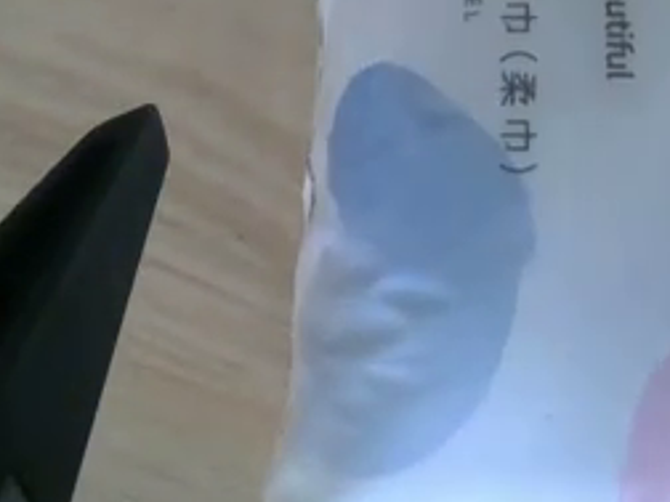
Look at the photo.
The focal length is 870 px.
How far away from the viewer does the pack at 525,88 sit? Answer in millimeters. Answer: It's about 144 millimeters away.
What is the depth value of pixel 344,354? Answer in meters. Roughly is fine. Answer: 0.15 meters.
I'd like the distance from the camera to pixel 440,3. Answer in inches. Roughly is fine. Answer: Close to 6 inches.
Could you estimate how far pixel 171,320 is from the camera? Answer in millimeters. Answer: It's about 238 millimeters away.
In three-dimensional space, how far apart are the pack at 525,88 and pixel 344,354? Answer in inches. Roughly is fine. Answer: That's roughly 2 inches.
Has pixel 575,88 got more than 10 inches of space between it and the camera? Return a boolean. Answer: False
